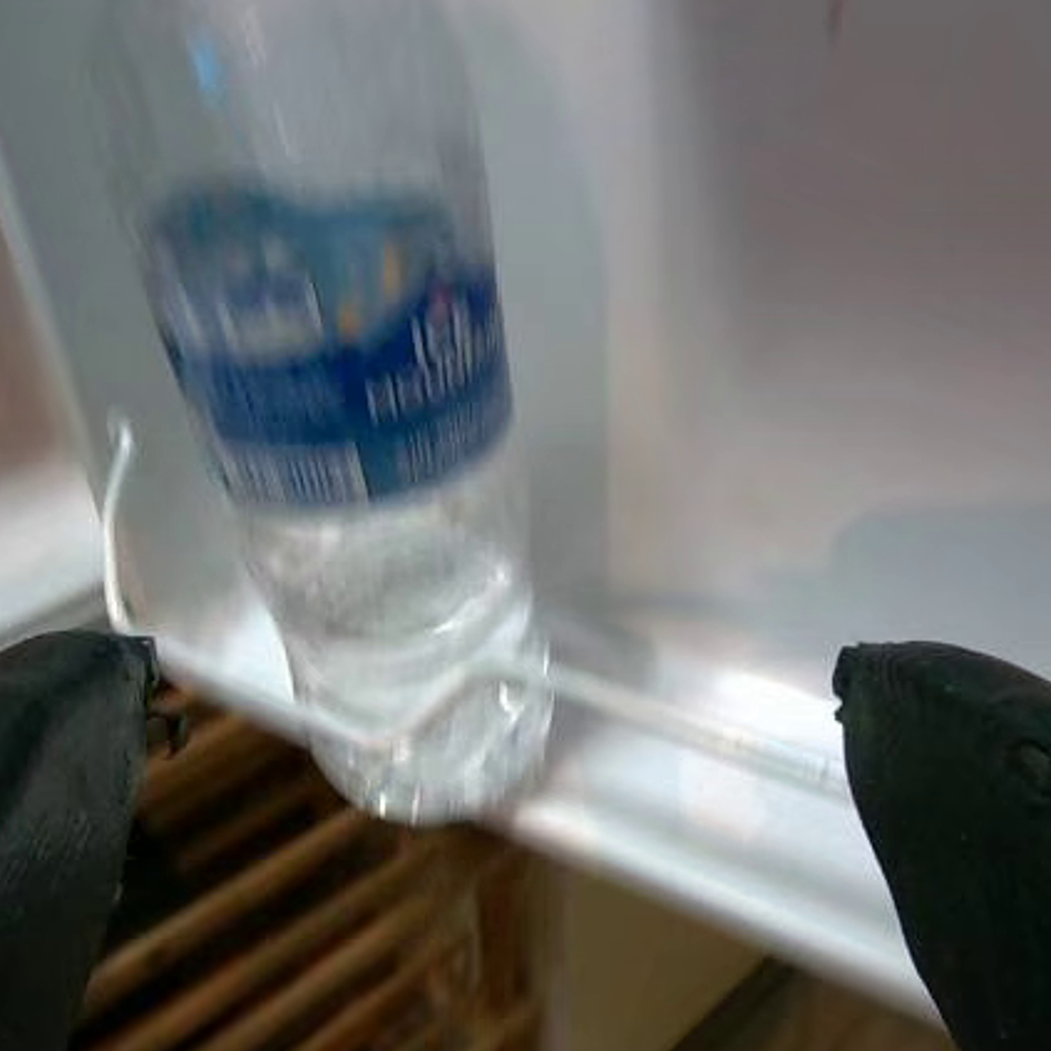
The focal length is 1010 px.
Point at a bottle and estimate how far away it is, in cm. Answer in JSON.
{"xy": [272, 277], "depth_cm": 16.0}
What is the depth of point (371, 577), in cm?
19.8
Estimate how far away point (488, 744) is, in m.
0.219
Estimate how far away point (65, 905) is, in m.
0.078
